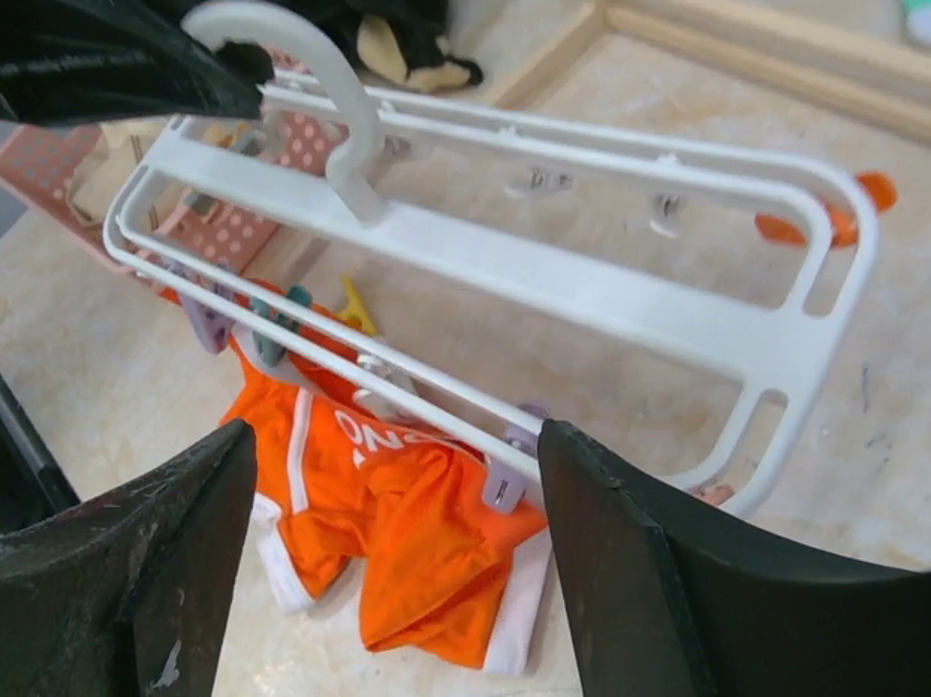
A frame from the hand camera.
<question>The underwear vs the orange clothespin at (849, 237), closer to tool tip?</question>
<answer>the orange clothespin</answer>
